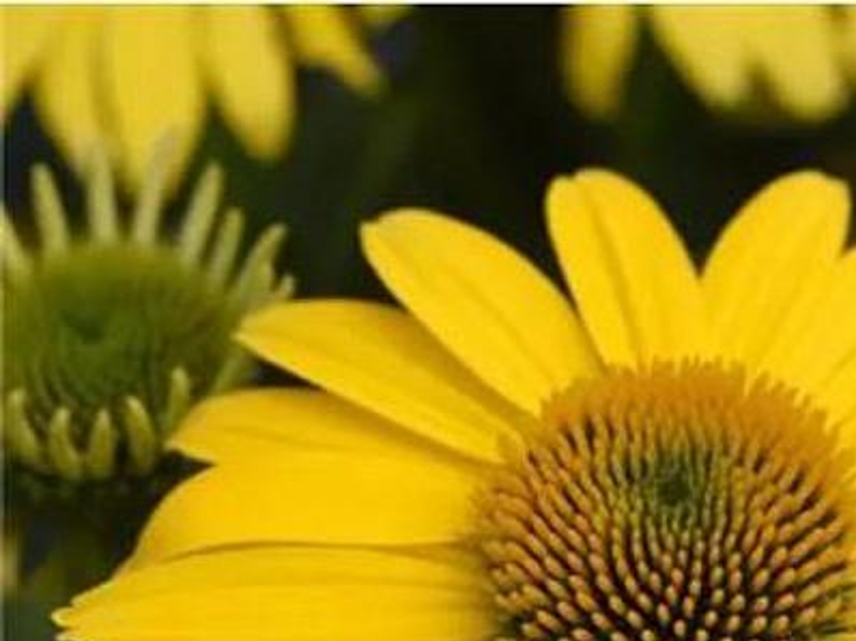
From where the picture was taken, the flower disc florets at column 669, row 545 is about 335 mm away.
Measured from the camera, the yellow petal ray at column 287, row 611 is 331 mm away.
